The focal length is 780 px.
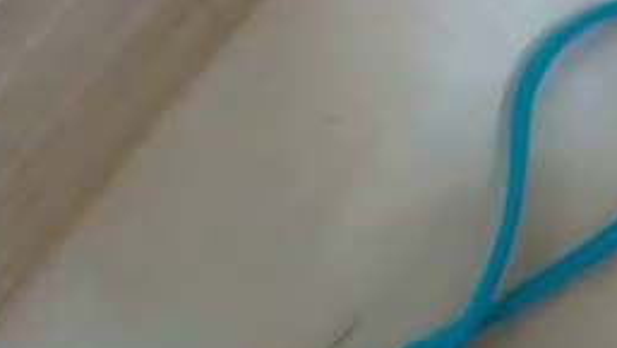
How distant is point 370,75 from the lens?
85 millimetres

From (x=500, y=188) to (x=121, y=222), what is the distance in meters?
0.043

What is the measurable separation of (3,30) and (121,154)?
0.017m

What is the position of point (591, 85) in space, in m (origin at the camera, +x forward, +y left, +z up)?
(0.086, -0.031, 0.010)

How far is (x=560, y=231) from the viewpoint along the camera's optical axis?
9.0 cm

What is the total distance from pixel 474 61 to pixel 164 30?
1.29 inches

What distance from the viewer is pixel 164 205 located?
0.088 m

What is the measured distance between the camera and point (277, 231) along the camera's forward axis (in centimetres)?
8.9

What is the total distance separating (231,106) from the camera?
3.37 inches

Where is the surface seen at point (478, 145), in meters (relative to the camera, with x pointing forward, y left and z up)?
(0.087, -0.019, 0.003)

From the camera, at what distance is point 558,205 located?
0.089 meters

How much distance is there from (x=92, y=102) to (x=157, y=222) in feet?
0.047

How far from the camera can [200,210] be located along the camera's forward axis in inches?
3.47

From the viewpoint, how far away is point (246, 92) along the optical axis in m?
0.085

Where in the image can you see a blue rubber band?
(478, 318)
